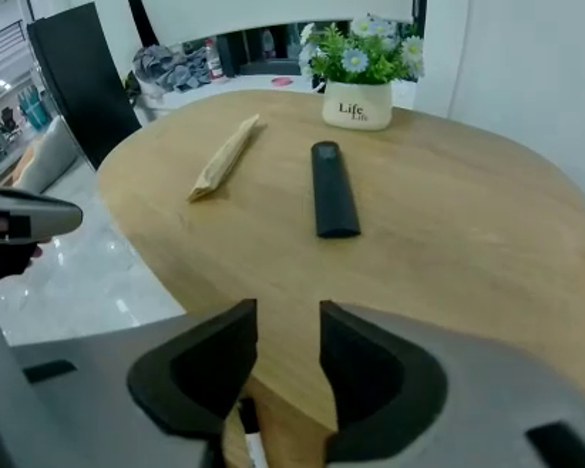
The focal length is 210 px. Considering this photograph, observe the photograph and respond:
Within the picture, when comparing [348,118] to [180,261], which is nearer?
[180,261]

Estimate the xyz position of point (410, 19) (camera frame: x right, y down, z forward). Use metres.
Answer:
(0.328, -0.556, 0.357)

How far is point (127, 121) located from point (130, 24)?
829mm

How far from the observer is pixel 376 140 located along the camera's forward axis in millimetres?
310

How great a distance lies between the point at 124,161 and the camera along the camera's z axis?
0.361 m

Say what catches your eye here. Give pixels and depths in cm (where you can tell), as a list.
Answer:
- marker (255,455)
- black bar (329,188): 23.2 cm
- flower pot (359,81): 27.0 cm

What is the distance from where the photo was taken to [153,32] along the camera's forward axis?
96.6cm

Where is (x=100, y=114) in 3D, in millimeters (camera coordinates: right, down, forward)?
(-1131, -652, 864)

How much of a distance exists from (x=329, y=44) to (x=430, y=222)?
10.88 inches

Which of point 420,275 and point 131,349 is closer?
point 131,349

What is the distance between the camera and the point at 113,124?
95.8cm

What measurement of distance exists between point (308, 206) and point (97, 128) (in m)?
1.446

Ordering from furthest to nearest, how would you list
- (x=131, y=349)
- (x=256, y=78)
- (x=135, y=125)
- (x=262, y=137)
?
(x=135, y=125)
(x=256, y=78)
(x=262, y=137)
(x=131, y=349)

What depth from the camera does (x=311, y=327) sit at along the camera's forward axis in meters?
0.164

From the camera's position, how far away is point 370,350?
0.074 metres

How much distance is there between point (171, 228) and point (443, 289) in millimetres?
289

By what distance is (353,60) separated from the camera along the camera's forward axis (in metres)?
0.224

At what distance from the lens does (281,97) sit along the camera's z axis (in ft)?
1.532
